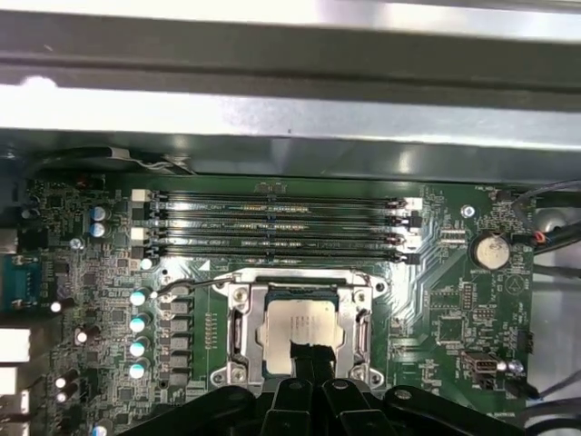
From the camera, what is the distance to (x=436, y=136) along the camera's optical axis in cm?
6.3

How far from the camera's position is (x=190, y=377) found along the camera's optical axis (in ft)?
0.69

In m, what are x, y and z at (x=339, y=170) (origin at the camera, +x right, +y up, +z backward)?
(0.025, 0.027, -0.183)

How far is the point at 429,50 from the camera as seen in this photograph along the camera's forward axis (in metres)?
0.06

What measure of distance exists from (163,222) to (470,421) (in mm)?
171

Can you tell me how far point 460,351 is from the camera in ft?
0.72

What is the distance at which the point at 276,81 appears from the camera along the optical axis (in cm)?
6.1

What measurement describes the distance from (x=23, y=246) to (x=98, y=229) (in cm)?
3.7

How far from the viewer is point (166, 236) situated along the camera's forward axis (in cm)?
20.6

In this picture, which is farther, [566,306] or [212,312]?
[566,306]

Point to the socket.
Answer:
[239, 331]

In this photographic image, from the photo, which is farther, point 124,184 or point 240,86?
point 124,184

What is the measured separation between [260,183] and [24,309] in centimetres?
15.1

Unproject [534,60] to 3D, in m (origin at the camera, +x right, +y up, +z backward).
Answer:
(0.042, 0.028, -0.061)

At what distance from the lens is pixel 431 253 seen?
218 millimetres

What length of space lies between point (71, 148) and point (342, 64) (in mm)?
132

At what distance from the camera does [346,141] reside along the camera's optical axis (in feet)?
0.21

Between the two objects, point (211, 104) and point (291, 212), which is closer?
point (211, 104)
